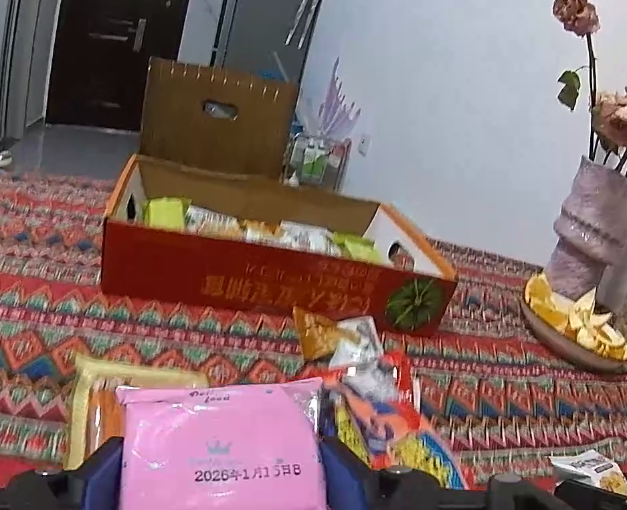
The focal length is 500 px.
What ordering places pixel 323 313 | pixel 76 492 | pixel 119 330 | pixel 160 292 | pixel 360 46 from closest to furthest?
pixel 76 492 < pixel 119 330 < pixel 160 292 < pixel 323 313 < pixel 360 46

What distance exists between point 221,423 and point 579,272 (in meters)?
0.778

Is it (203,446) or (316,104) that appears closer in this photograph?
(203,446)

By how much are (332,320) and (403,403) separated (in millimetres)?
157

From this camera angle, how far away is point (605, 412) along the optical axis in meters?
0.458

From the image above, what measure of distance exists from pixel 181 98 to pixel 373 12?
128.0cm

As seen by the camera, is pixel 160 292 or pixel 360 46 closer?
pixel 160 292

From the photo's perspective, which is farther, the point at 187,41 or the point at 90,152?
the point at 187,41

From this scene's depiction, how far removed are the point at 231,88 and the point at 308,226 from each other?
0.738 metres

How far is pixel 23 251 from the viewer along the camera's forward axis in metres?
0.422

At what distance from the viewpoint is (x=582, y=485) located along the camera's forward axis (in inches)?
8.05

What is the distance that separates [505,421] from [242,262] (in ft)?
0.858

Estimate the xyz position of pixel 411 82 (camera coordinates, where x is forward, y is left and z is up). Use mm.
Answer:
(1699, -364, 617)

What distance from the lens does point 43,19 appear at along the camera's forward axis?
3.479 metres

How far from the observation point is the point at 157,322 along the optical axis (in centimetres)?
37.8

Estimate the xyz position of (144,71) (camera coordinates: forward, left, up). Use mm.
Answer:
(4270, 1489, 1750)

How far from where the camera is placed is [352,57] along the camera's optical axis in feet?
7.419

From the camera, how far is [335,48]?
249.7cm

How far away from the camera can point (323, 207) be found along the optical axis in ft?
2.114

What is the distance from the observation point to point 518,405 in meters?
0.423

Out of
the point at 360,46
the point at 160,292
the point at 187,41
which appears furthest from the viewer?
the point at 187,41

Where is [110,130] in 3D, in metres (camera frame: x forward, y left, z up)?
(4.299, 1.835, 1.212)

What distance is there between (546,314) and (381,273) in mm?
282
